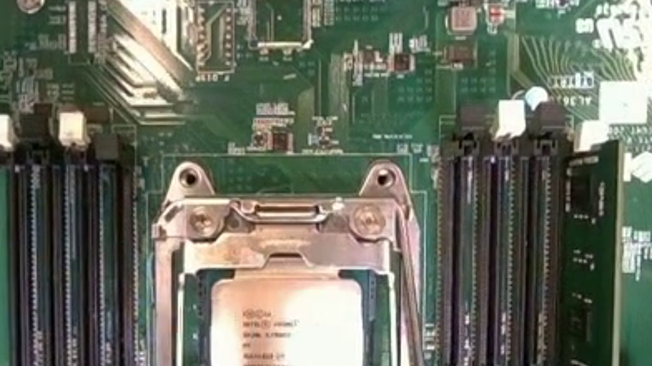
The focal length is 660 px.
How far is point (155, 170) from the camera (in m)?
0.191
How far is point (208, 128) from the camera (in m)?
0.190
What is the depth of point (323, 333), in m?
0.183
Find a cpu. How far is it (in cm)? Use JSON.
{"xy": [288, 341], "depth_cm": 18.3}
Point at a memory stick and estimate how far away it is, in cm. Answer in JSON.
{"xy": [591, 346], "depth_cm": 16.5}
